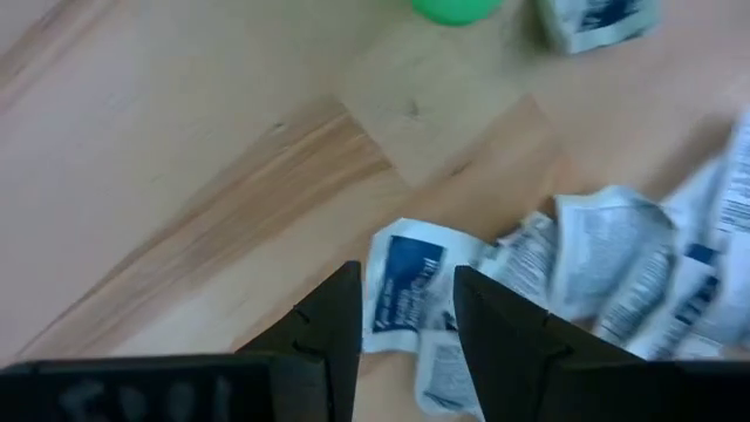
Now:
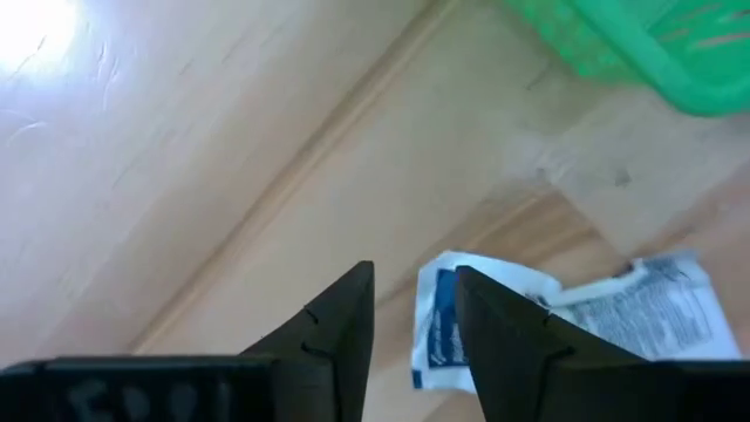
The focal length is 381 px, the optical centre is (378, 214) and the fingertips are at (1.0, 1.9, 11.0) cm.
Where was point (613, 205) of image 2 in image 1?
[404, 136]
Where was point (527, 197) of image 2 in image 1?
[322, 122]
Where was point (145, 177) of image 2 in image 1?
out of view
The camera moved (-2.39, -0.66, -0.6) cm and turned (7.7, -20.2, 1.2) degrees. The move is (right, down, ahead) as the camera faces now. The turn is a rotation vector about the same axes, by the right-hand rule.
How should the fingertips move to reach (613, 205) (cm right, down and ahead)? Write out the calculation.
Match in image 1: (404, 136)
Lens distortion: small
Corrected for the turn = (404, 136) rotated by (-7.7, 20.2, -1.2) degrees = (545, 182)
Disparity in x = 545 - 613 = -68 px
Pixels from centre = 545 - 378 = 167 px
Depth = (focal length * move right - pixels from centre * move ahead) / disparity = (381 * (-2.39) - 167 * (-0.6)) / (-68) = (-910.59 - (-100.2)) / (-68) = -810.39 / (-68) = 11.9 cm
Right of the camera = (x - centre x) * depth / focal length = (613 - 378) * 11.9 / 381 = 7.3 cm
Down from the camera = (y - centre y) * depth / focal length = (205 - 214) * 11.9 / 381 = -0.3 cm
From the fingertips = (right, down, depth) - fingertips = (7.3, -0.3, 11.9) - (1.0, 1.9, 11.0) = (6.3, -2.2, 0.9) cm
Between the fingers? no
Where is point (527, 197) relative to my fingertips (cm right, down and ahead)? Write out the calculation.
Match in image 1: (322, 122)
Lens distortion: small
Corrected for the turn = (322, 122) rotated by (-7.7, 20.2, -1.2) degrees = (456, 174)
Disparity in x = 456 - 527 = -71 px
Pixels from centre = 456 - 378 = 78 px
Depth = (focal length * move right - pixels from centre * move ahead) / disparity = (381 * (-2.39) - 78 * (-0.6)) / (-71) = (-910.59 - (-46.8)) / (-71) = -863.79 / (-71) = 12.2 cm
Right of the camera = (x - centre x) * depth / focal length = (527 - 378) * 12.2 / 381 = 4.8 cm
Down from the camera = (y - centre y) * depth / focal length = (197 - 214) * 12.2 / 381 = -0.5 cm
From the fingertips = (right, down, depth) - fingertips = (4.8, -0.5, 12.2) - (1.0, 1.9, 11.0) = (3.8, -2.4, 1.2) cm
Between the fingers? no
